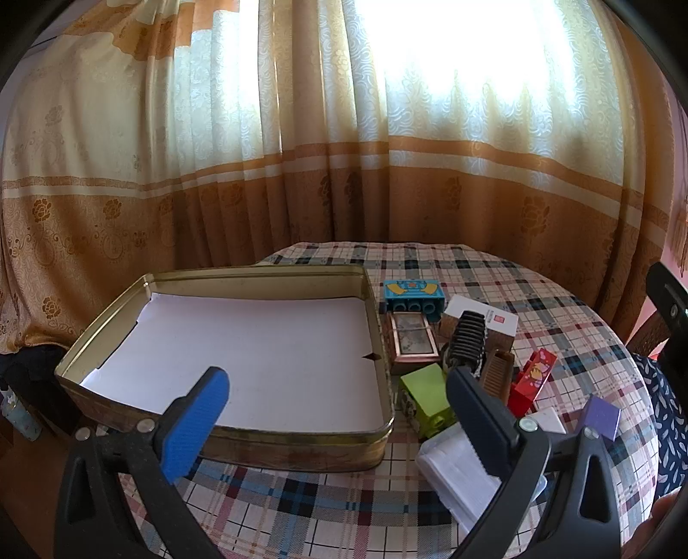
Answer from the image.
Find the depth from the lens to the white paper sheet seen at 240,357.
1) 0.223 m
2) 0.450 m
1)
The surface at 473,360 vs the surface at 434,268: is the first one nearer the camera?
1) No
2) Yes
2)
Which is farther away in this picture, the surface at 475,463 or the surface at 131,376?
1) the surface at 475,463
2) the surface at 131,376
2)
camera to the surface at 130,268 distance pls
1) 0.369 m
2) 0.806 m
2)
